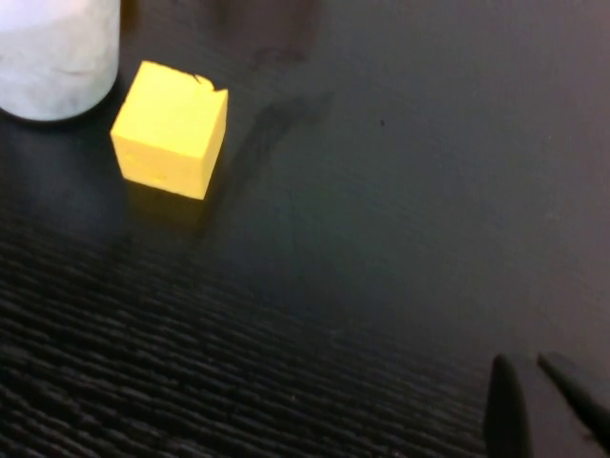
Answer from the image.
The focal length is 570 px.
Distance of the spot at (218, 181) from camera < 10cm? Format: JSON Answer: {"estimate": false}
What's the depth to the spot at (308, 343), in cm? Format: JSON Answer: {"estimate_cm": 23.6}
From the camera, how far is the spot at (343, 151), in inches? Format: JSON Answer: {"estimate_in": 10.9}
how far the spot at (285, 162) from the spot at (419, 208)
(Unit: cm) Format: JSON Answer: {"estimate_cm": 6.7}
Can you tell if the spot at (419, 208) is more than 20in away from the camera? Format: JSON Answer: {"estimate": false}
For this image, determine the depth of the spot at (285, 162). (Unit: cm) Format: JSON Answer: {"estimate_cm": 26.8}
